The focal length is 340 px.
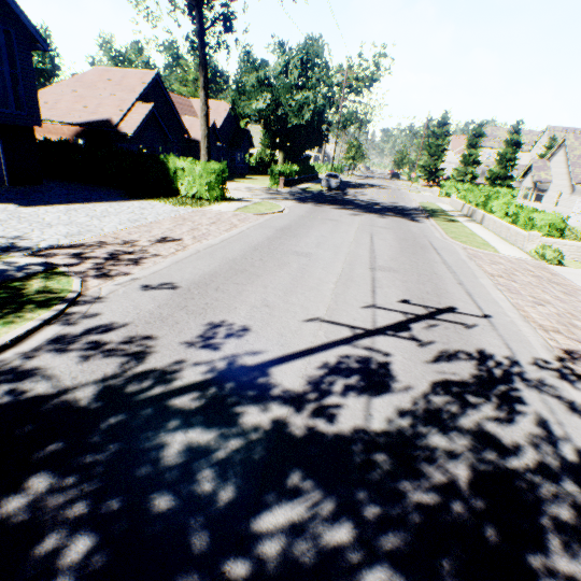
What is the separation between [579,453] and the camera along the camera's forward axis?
177 inches

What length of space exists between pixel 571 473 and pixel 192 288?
23.7 feet

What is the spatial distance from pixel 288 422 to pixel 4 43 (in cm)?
2116

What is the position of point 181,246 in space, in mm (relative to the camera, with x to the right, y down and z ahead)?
(-3510, -1396, 10986)

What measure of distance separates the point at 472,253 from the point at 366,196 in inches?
819

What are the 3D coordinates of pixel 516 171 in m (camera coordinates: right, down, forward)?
(46.76, -24.57, 72.35)

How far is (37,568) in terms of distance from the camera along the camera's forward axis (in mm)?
2629

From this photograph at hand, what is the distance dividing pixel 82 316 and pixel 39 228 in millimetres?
7188

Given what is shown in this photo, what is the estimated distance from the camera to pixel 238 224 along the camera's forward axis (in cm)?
1519

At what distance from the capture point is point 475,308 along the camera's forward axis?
8926mm

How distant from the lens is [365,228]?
58.4 ft

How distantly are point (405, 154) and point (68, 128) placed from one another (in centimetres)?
6677

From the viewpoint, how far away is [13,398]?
4.24m

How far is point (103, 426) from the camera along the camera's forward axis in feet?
13.1

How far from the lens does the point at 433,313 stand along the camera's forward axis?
8298mm

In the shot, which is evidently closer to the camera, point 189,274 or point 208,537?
point 208,537

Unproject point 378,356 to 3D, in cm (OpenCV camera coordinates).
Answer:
(156, 118, 617)

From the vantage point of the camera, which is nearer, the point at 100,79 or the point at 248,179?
the point at 100,79

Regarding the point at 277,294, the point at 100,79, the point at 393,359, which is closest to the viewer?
the point at 393,359

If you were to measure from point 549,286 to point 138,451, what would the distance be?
508 inches

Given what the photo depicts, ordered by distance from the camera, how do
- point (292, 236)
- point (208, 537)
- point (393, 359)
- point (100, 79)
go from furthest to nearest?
point (100, 79) > point (292, 236) > point (393, 359) > point (208, 537)

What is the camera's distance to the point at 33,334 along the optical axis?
5.59 metres

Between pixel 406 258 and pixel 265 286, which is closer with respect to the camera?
pixel 265 286
